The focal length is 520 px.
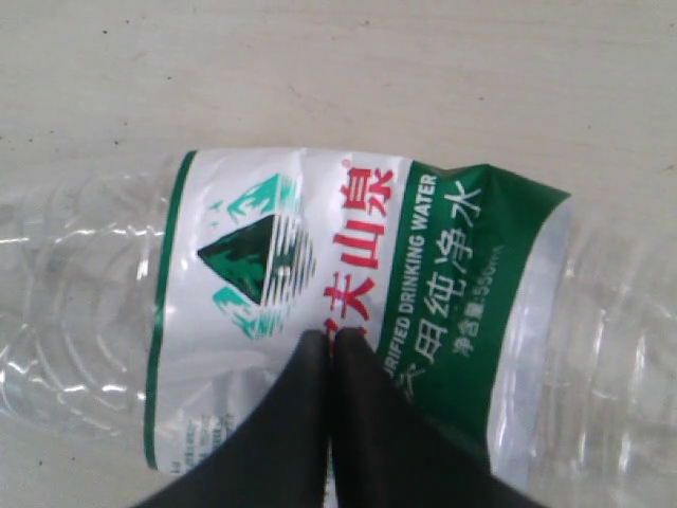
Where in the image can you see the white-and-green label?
(318,266)

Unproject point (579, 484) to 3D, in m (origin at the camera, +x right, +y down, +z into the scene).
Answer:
(0.053, 0.056, 0.116)

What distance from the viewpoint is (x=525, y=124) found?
13.0cm

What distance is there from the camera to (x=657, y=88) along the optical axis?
0.12 metres

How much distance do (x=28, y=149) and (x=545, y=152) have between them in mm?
163

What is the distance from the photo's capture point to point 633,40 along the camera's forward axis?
0.12 meters

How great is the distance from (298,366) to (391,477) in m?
0.04

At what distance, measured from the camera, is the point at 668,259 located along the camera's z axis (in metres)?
0.12

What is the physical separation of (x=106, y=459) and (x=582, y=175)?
0.15 meters

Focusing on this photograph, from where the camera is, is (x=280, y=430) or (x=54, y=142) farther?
(x=54, y=142)

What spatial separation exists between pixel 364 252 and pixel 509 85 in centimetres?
6.0

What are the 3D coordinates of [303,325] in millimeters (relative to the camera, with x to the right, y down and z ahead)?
(-7, 21, 115)

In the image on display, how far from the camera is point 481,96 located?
0.444ft

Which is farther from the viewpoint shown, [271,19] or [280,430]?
[271,19]

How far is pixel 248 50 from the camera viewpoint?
15.8 cm

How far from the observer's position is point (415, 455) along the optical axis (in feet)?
0.23

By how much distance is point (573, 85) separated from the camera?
5.03 inches

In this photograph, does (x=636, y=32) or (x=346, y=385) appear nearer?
(x=346, y=385)
